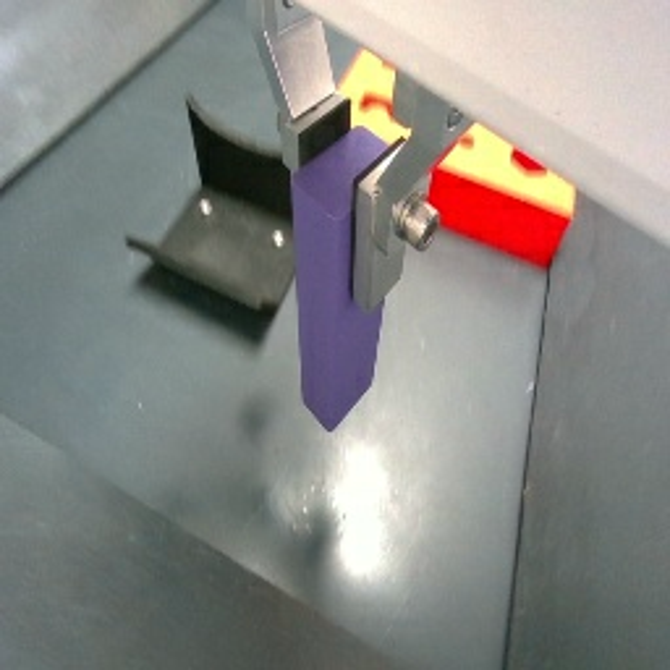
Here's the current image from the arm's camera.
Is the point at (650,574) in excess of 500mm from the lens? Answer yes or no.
no
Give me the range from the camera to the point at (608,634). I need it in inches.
7.8in
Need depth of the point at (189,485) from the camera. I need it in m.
0.270m
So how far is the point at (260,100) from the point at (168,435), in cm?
32.9cm
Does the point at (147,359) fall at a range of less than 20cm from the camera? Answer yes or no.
no
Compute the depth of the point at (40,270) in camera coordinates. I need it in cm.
34.9cm
